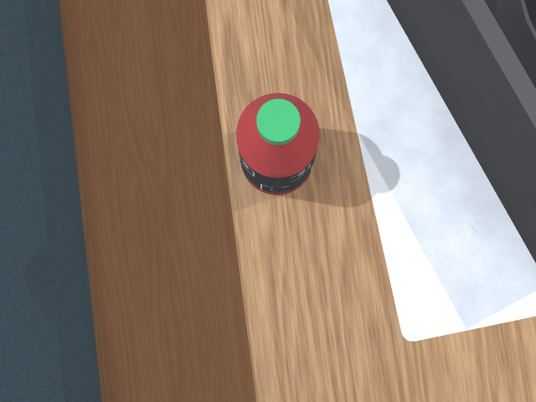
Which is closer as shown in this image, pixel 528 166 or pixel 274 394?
pixel 528 166

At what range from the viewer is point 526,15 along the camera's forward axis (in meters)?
0.765

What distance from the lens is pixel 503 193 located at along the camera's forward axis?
2.707 feet

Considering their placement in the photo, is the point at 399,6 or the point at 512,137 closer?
the point at 512,137

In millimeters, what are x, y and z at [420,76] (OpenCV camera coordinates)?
(128, -104, 860)

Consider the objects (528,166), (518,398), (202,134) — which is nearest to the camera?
(528,166)

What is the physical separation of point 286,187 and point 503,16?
225 millimetres

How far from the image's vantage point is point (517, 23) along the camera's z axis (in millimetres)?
790

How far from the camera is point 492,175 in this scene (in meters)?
0.832

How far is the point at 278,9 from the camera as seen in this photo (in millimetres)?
868

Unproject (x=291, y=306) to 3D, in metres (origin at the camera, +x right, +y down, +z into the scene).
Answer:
(0.019, 0.086, 0.835)

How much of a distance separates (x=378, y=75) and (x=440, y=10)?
4.88 inches

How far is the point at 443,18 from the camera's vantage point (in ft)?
2.455

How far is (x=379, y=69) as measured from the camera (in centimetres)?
86.1

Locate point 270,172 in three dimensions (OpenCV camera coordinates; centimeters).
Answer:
(0.2, -2.1, 74.1)

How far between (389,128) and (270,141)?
181 millimetres

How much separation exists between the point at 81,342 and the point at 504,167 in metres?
0.826

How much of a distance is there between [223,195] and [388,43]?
758 mm

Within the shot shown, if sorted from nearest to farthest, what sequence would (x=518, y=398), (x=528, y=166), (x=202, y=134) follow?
1. (x=528, y=166)
2. (x=518, y=398)
3. (x=202, y=134)

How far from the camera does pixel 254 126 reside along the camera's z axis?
724mm

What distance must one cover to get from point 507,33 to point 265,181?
0.762ft

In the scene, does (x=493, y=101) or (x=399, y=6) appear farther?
(x=399, y=6)

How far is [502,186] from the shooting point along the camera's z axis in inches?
32.29
